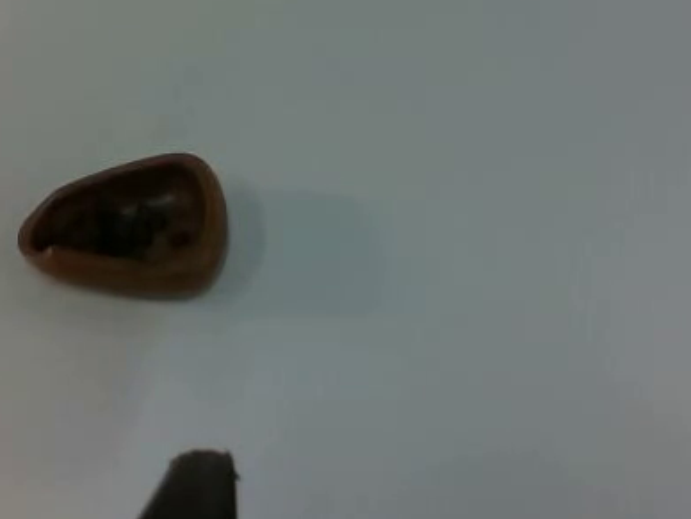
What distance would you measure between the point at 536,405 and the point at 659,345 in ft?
0.197

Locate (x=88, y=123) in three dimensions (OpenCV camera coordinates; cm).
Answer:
(-13.3, -7.0, 55.3)

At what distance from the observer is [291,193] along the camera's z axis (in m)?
0.520

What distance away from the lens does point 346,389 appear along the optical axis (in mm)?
451

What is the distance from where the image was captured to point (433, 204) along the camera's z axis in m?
0.513

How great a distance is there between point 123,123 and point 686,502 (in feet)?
1.047

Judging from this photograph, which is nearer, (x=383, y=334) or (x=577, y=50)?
(x=383, y=334)

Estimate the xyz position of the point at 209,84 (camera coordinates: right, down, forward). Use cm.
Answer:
(-7.2, -9.3, 57.0)

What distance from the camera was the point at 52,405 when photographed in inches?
17.67

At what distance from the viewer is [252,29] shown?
59.6 centimetres

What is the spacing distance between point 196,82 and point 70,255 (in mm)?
143

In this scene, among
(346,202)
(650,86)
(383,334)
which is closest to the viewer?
(383,334)

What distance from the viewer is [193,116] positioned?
1.819 feet

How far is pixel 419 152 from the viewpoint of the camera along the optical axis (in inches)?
21.02

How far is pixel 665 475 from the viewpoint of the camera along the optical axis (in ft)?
1.390

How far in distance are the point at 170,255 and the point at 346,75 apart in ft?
0.506

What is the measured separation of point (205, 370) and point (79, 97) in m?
0.190

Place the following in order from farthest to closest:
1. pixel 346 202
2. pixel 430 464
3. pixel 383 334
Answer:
1. pixel 346 202
2. pixel 383 334
3. pixel 430 464

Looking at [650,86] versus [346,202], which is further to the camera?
[650,86]

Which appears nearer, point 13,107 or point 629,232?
point 629,232

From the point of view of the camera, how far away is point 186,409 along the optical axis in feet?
1.464

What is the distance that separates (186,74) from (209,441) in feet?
0.733

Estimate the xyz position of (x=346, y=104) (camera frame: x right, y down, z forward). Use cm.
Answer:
(0.1, -8.0, 55.7)
